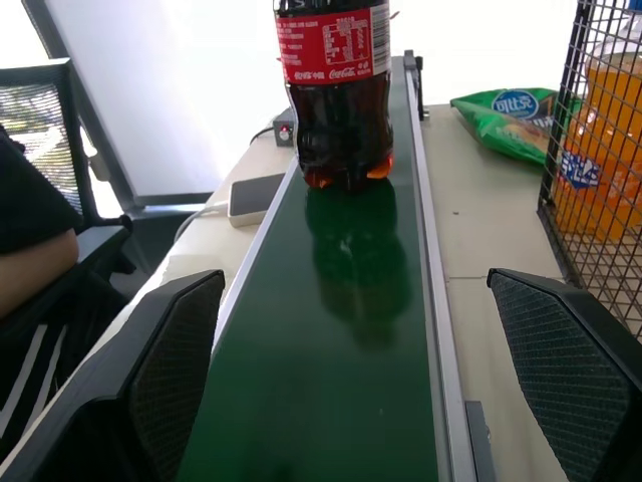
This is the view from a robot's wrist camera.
Given 30cm, is the green conveyor at x=331, y=392 nearer the camera than that? Answer: yes
how much behind the surface at x=535, y=356 is the surface at x=433, y=433
No need to be exact. Use a full sentence. Answer: The depth offset of the surface at x=433, y=433 relative to the surface at x=535, y=356 is 4cm.
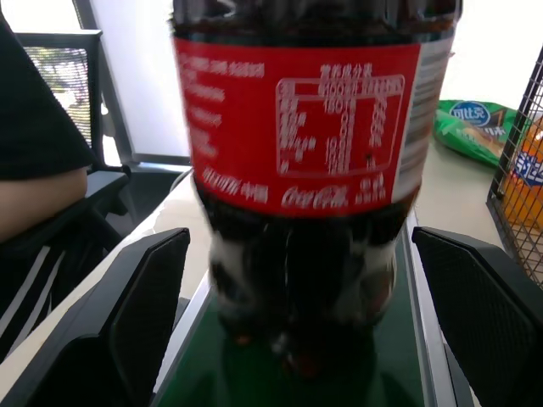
Given 10cm, is the bottle at x=297, y=153 nearer the camera than that? Answer: yes
how much behind the surface at x=187, y=339 is the surface at x=480, y=156
No need to be exact. Use a full sentence. Answer: The depth offset of the surface at x=480, y=156 relative to the surface at x=187, y=339 is 24cm.
